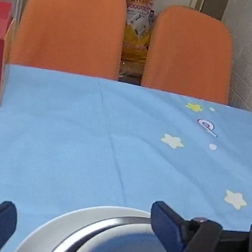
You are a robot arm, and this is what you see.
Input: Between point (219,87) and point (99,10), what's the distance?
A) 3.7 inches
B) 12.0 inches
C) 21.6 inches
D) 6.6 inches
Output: C
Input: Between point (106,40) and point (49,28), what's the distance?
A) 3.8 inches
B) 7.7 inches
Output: B
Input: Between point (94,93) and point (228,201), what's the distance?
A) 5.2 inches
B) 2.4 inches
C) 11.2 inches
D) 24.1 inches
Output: C
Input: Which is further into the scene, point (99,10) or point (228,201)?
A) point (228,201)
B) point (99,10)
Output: B
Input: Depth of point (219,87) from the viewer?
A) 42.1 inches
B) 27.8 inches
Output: A
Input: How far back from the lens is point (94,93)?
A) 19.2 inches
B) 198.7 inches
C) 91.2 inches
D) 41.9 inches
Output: A
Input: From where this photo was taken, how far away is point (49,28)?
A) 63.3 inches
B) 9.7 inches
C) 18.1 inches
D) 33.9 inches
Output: D
